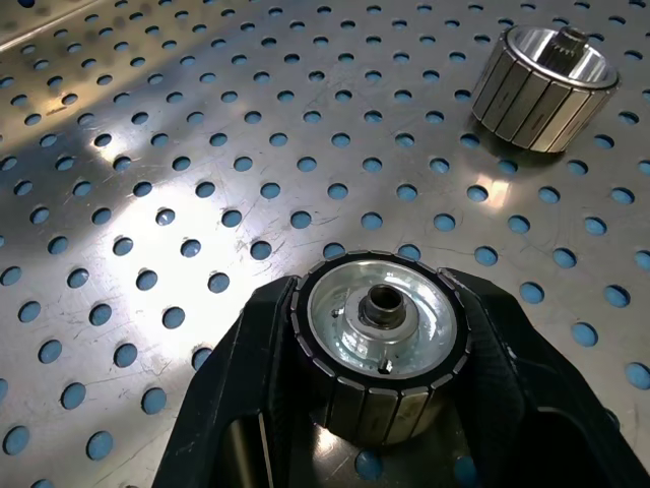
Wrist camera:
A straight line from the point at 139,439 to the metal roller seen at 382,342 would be six centimetres long.
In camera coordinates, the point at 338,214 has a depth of twelve centimetres.
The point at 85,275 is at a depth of twelve centimetres.
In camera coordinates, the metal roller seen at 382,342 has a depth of eight centimetres.
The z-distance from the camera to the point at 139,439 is nine centimetres.
